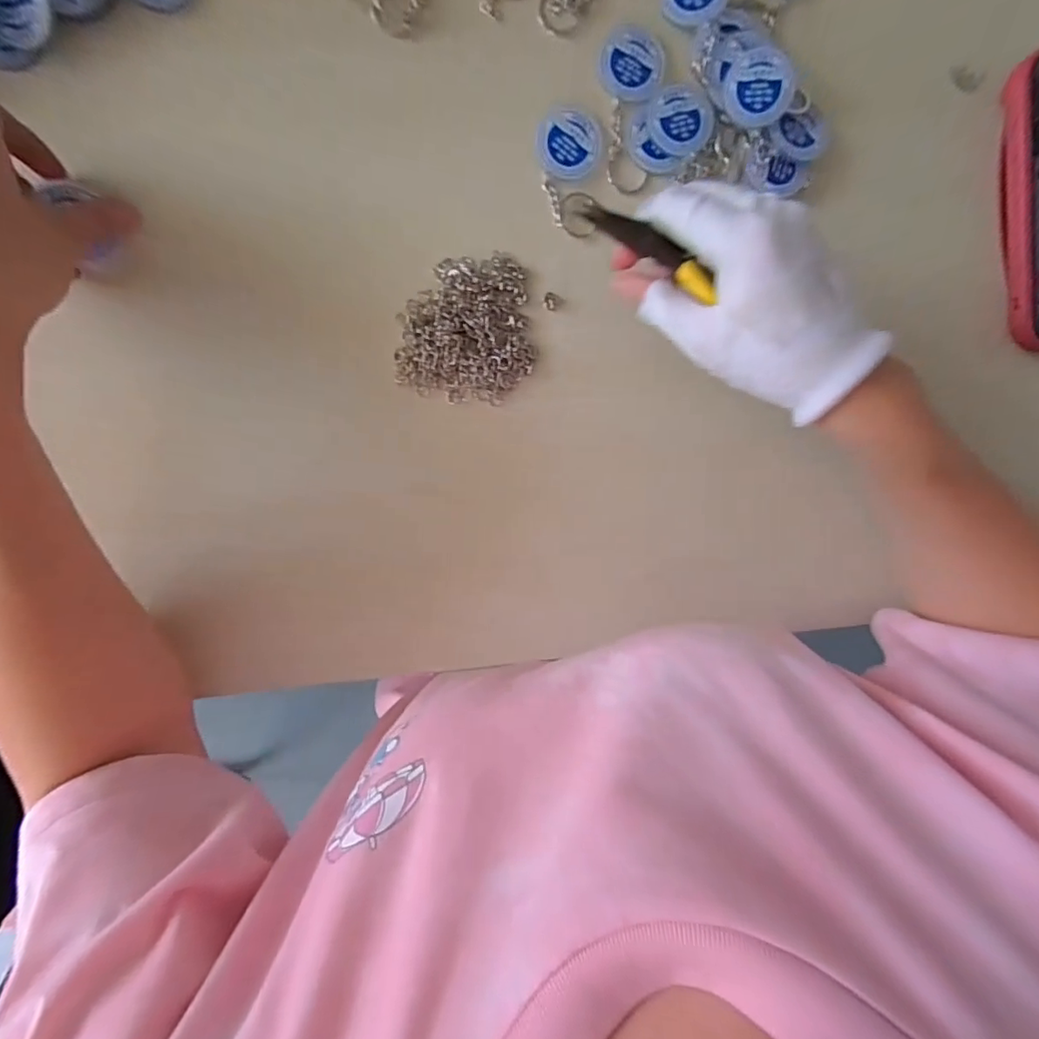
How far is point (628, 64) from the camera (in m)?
0.291
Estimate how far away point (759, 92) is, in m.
0.290
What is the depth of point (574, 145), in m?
0.294
